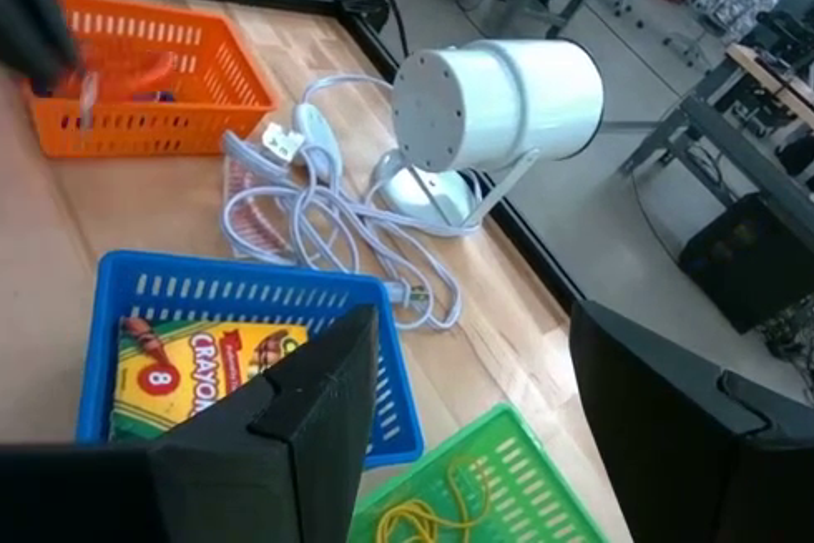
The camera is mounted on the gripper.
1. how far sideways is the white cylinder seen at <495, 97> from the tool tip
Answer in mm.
right: 31 mm
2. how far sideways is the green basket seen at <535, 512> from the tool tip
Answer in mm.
right: 48 mm
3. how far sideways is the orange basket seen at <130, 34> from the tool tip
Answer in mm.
left: 237 mm
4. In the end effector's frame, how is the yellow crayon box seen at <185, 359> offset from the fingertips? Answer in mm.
left: 134 mm, then down: 91 mm, then forward: 132 mm
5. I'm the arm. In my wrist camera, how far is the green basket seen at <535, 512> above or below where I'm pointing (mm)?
down: 206 mm
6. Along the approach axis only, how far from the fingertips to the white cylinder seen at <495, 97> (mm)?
302 mm
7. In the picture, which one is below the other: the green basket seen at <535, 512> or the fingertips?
the green basket seen at <535, 512>
